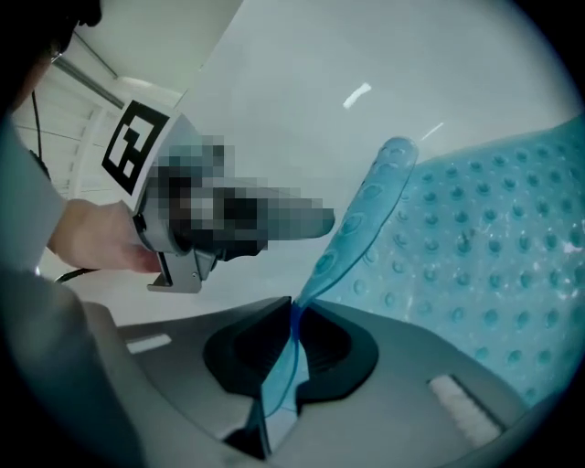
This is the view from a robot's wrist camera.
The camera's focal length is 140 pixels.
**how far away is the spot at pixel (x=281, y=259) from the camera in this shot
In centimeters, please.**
27.7 centimeters

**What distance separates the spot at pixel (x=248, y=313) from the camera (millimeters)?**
75 millimeters

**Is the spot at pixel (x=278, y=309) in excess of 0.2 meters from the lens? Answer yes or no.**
No

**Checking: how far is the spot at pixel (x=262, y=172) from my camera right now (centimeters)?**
29.5 centimeters

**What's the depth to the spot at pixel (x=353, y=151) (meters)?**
0.241 meters

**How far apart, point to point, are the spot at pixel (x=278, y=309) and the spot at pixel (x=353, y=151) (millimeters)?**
292 millimeters

